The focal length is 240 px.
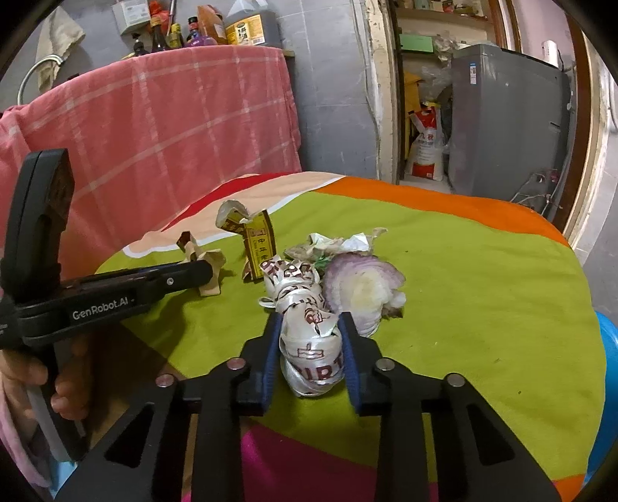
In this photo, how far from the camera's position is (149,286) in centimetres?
11.1

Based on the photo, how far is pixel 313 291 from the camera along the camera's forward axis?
0.437ft

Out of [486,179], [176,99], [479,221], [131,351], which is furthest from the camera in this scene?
[486,179]

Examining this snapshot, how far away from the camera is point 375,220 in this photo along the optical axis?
0.211m

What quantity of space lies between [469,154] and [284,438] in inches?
46.25

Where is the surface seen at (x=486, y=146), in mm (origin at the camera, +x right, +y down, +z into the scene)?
(728, -450, 674)

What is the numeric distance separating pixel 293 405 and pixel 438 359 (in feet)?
0.265

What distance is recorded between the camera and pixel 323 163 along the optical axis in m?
0.672

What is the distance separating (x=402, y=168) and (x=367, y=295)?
1464mm

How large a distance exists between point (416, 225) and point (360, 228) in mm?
51

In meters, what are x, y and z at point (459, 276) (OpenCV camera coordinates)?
(0.110, 0.014, 0.145)

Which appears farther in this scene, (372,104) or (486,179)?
(486,179)

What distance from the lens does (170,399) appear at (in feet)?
0.180

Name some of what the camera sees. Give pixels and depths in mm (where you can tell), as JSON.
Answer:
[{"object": "pink checked cloth", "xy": [174, 135], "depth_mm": 263}, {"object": "crumpled white wrapper", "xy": [336, 243], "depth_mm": 160}, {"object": "halved red onion", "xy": [363, 285], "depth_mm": 135}, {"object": "crumpled white printed ribbon", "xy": [311, 347], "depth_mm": 95}, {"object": "blue basin", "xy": [610, 386]}]

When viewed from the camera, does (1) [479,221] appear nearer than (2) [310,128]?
Yes

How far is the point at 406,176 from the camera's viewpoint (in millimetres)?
1396

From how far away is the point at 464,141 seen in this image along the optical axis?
34.12 inches

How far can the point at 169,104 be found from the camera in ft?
0.775
